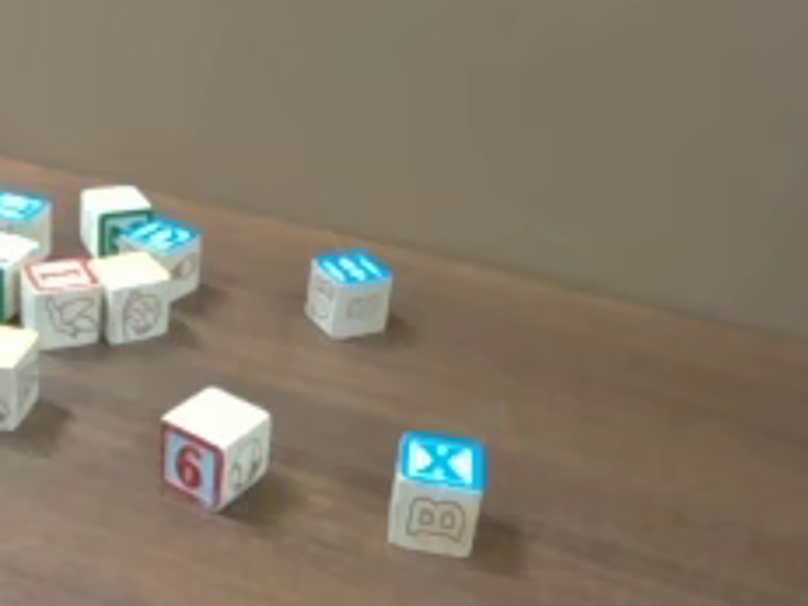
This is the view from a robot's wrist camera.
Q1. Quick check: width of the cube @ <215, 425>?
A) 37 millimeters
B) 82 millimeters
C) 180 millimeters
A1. A

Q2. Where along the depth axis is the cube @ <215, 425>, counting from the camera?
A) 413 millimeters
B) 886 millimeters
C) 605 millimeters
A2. A

